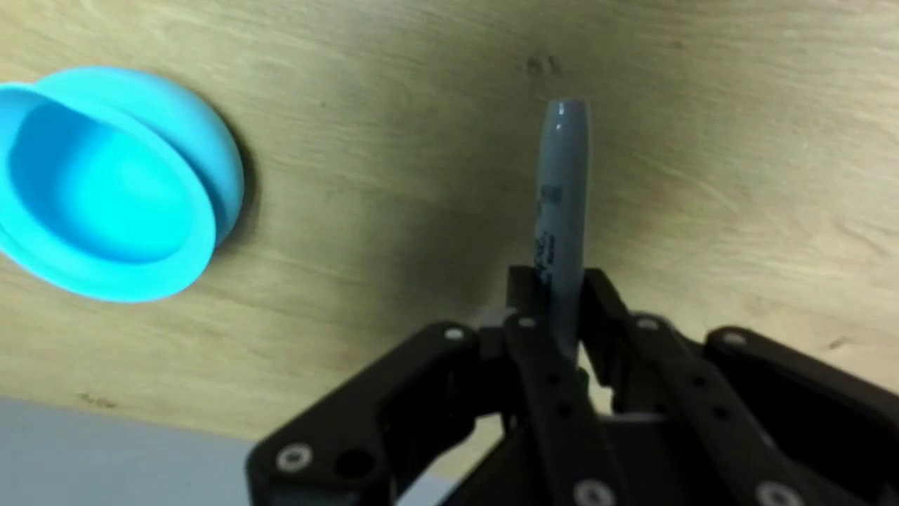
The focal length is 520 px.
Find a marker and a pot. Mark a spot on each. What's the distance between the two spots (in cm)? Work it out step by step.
Marker: pixel (563, 183), depth ≈ 15.2 cm
Pot: pixel (112, 190), depth ≈ 25.9 cm
Offset across the image ≈ 20.4 cm
Depth offset = 25.9 - 15.2 = 10.7 cm
Total distance = sqrt(offset across the image^2 + depth offset^2) = sqrt(20.4^2 + 10.7^2) = 23.0 cm
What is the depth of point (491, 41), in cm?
25.5
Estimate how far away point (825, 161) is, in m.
0.294
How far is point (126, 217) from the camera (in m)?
0.261
